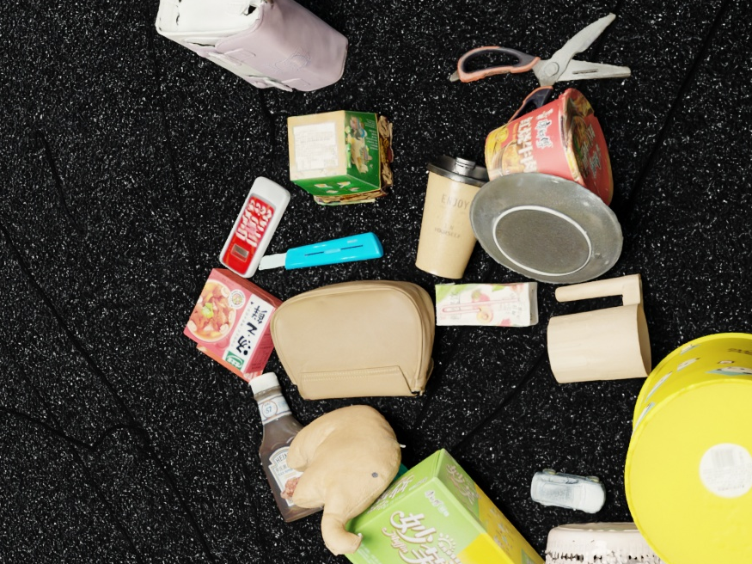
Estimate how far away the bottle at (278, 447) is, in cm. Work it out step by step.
Edges: (268, 373), (296, 520)
Actual size ~ 20.1 cm
Apparent size = sqrt((296 - 268)**2 + (520 - 373)**2) = 150 px
Focal length ~ 790 px
Depth = focal length * actual size / apparent size = 790 * 20.1 / 150 = 105.9 cm
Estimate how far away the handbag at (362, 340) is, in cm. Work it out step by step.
Edges: (272, 337), (434, 337)
Actual size ~ 20.4 cm
Apparent size = 434 - 272 = 162 px
Depth = focal length * actual size / apparent size = 790 * 20.4 / 162 = 99.5 cm
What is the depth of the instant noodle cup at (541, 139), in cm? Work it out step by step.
Edges: (484, 149), (608, 150)
Actual size ~ 14.2 cm
Apparent size = sqrt((608 - 484)**2 + (150 - 149)**2) = 124 px
Depth = focal length * actual size / apparent size = 790 * 14.2 / 124 = 90.5 cm
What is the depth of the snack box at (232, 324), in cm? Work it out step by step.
Edges: (254, 283), (215, 361)
Actual size ~ 11.8 cm
Apparent size = sqrt((254 - 215)**2 + (361 - 283)**2) = 87 px
Depth = focal length * actual size / apparent size = 790 * 11.8 / 87 = 107.1 cm
